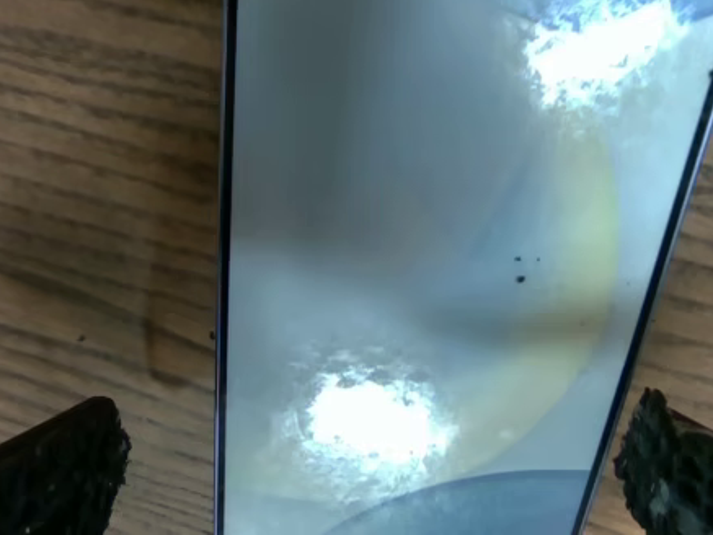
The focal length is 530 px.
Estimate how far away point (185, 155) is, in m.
0.09
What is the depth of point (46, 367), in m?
0.11
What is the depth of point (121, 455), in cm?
9.5
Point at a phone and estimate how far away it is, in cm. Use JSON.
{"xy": [472, 87], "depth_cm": 8.0}
